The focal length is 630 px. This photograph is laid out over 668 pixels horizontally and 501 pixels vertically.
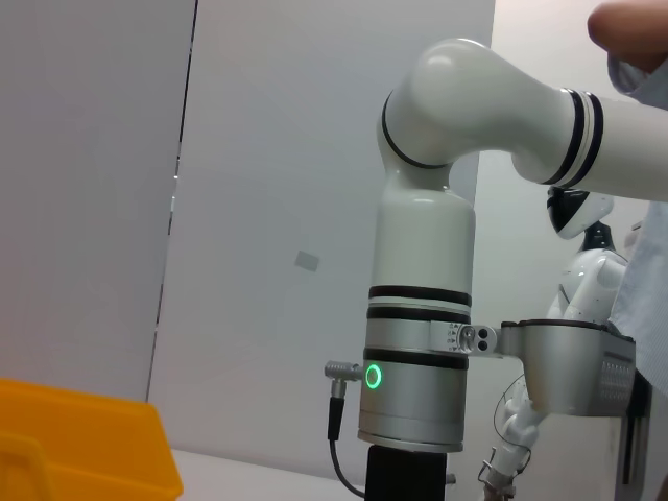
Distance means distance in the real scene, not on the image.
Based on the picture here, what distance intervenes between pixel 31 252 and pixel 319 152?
36.8 cm

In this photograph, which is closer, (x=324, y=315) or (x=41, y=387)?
(x=41, y=387)

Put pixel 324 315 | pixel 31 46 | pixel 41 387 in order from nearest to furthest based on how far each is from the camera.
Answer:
1. pixel 41 387
2. pixel 31 46
3. pixel 324 315

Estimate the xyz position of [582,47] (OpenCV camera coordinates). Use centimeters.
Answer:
(99.2, -80.1, 249.4)

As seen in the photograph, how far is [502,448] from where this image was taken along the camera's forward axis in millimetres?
1914

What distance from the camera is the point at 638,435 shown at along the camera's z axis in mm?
1851

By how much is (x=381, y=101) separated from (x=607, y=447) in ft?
5.132

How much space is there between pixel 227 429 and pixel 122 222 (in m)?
0.298

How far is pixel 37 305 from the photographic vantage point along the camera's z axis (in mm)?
736

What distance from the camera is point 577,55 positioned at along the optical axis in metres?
2.492

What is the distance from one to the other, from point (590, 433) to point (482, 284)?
66.7 cm

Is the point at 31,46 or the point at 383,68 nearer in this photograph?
the point at 31,46

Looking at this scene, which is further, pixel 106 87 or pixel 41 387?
pixel 106 87

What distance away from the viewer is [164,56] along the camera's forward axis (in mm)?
845

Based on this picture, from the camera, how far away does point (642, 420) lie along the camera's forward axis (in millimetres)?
1851

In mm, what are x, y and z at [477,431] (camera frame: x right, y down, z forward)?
(555, 659, 2362)

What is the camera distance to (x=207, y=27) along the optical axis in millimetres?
890

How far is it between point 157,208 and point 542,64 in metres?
2.083

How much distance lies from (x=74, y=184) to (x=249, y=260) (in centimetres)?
23.3

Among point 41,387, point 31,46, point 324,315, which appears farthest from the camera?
point 324,315

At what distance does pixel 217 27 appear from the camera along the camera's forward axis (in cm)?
88.7

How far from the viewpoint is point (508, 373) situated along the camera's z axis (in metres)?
2.371

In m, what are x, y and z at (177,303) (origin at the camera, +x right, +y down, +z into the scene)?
(-0.201, 0.067, 0.860)
